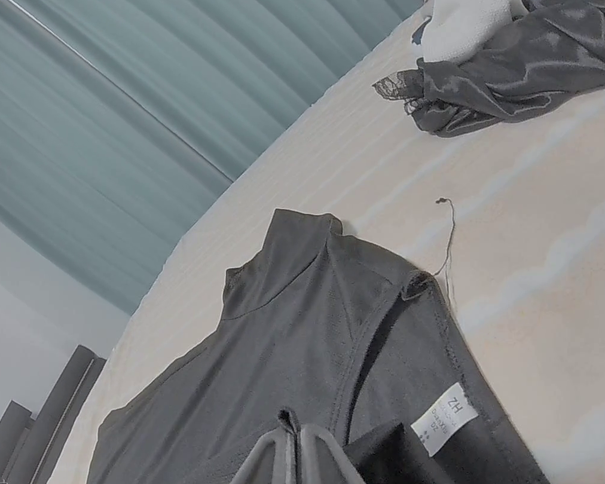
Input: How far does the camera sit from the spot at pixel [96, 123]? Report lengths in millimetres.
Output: 1510
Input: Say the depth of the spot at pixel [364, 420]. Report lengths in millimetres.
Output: 144
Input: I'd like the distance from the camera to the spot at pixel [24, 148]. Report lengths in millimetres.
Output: 1556
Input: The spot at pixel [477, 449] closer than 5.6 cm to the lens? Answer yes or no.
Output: no
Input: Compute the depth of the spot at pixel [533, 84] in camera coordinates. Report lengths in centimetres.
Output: 18.7
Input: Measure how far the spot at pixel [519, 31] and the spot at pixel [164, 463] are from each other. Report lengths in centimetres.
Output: 49.3
